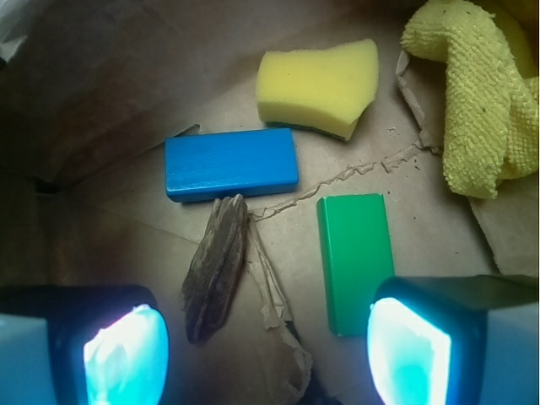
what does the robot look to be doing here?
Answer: It seems to be reaching in to pick up one of the scattered items.
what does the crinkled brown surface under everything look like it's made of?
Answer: brown paper
what is distance of pixel (446,217) to the camera
(Unit: inches) Digits only.
Answer: 5.3
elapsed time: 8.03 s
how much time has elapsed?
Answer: 8.03 s
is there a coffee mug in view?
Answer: No, there's no coffee mug in view.
Compare the depth of the bag floor at (421,193) and pixel (449,101). Which is farther?
Answer: bag floor at (421,193)
